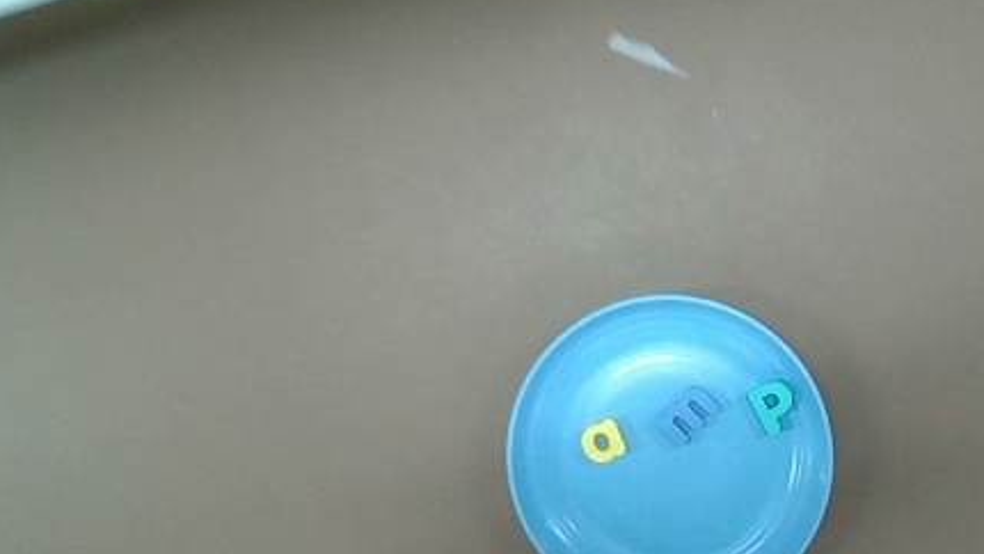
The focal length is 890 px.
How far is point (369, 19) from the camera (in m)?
0.57
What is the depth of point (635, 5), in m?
0.56
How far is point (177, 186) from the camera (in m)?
0.58
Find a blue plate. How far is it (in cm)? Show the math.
Position in the image: (669, 433)
Opposite edges: (509, 457), (831, 457)
Span in the image = 831 - 509 = 322 px
Physical span ≈ 19.7 cm
Depth = focal length · physical span / span in the image = 890 · 19.7 / 322 = 54.5 cm
